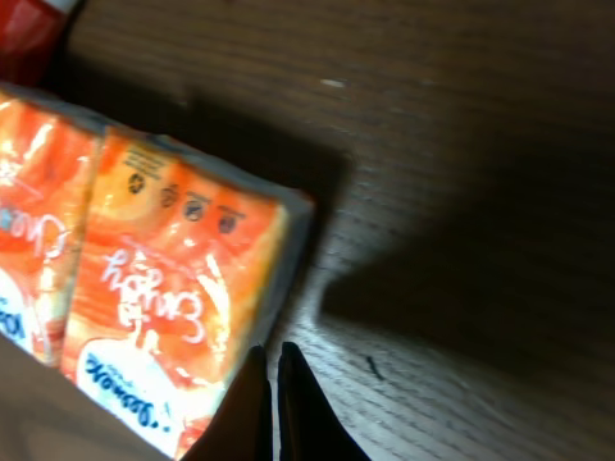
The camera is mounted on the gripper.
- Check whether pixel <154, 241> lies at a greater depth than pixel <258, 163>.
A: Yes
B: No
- B
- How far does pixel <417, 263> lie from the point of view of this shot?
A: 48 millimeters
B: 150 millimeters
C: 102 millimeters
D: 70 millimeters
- C
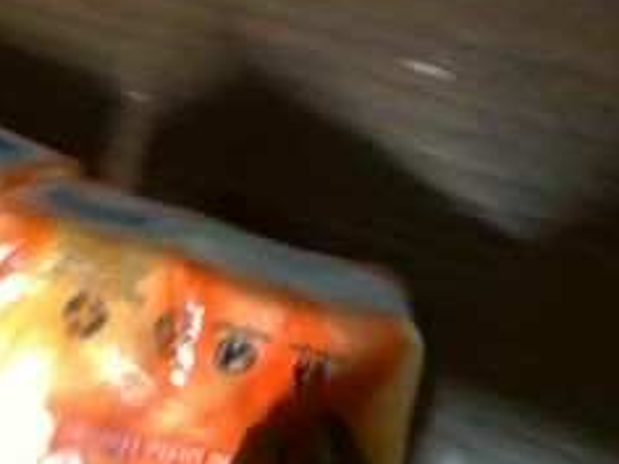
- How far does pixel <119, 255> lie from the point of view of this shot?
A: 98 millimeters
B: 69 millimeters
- A
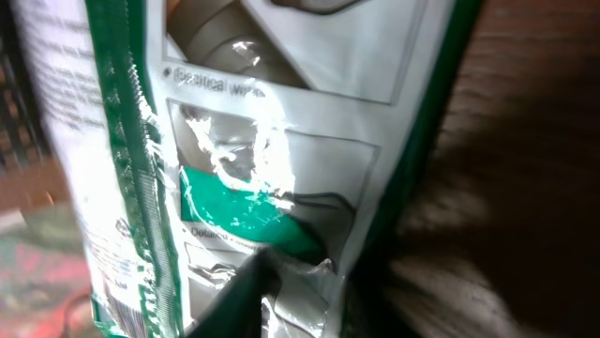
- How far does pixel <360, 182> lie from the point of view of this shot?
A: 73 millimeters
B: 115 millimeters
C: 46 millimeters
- A
